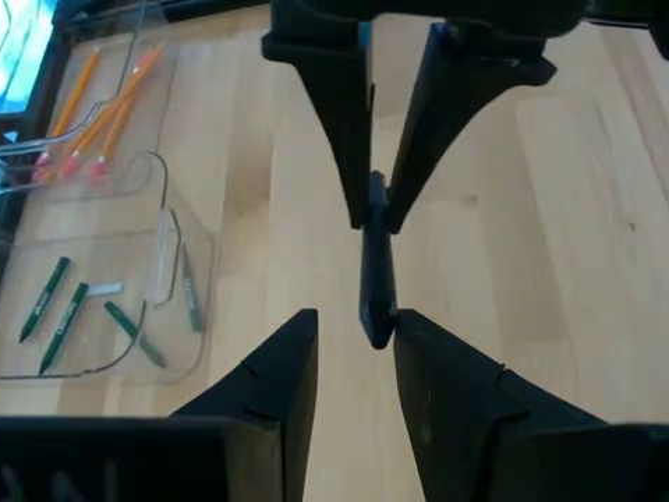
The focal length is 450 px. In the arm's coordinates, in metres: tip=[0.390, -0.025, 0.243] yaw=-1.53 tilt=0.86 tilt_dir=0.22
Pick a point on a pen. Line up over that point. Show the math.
Pen: at (80, 293)
Going straight down, the gripper lands at: (402, 442)
Error right in the picture ≈ -0.292 m
Error up in the picture ≈ 0.137 m
Picture right, in the arm's axes = (cos(yaw), sin(yaw)) = (cos(-1.53), sin(-1.53)) = (0.041, -0.999)
Picture up, in the arm's axes = (-sin(yaw), cos(yaw)) = (0.999, 0.041)
Move = error right · picture right + error up · picture up = -0.292 · (0.041, -0.999) + 0.137 · (0.999, 0.041) = (0.125, 0.297) m
New position = tip + move = (0.390, -0.025) + (0.125, 0.297) = (0.515, 0.272) m
Length of the move = √(0.125² + 0.297²) = 0.322 m
Lined up already (within 0.02 m)? 0.322 ≥ 0.02, so no
